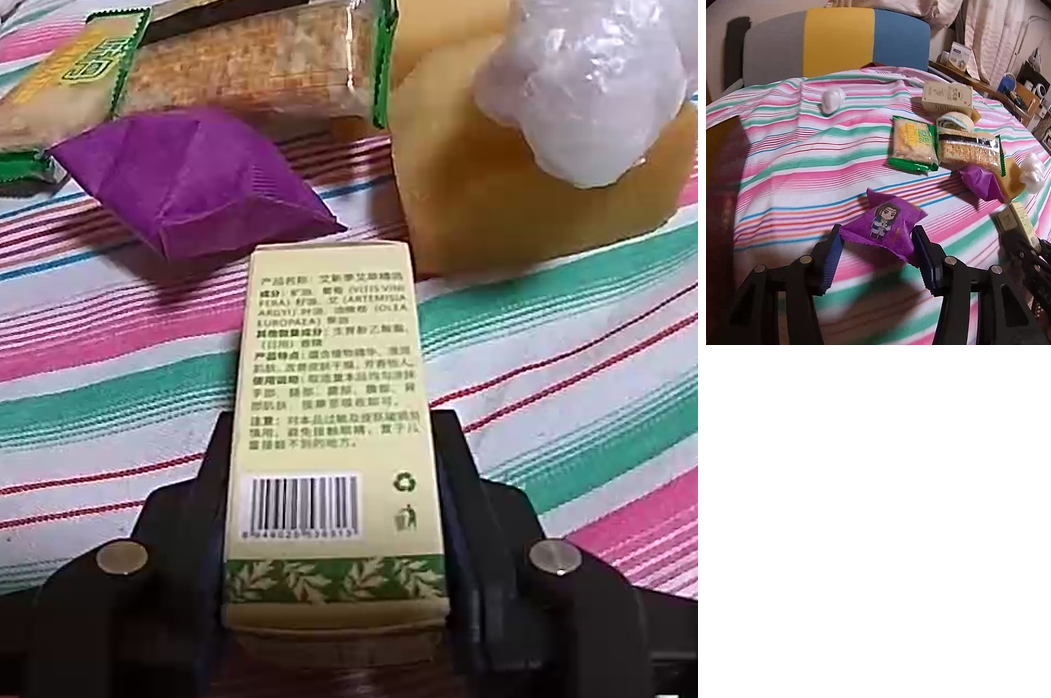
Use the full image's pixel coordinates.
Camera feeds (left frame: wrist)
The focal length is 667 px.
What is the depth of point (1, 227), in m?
0.194
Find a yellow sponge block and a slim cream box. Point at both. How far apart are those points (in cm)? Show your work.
Yellow sponge block: pixel (524, 191), depth ~ 13.9 cm
Slim cream box: pixel (332, 430), depth ~ 9.6 cm
Offset across the image ~ 5.7 cm
Depth offset = 13.9 - 9.6 = 4.3 cm
Distance = sqrt(offset across the image**2 + depth offset**2) = sqrt(5.7**2 + 4.3**2) = 7.1 cm
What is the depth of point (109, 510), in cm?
12.2
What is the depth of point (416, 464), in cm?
9.2
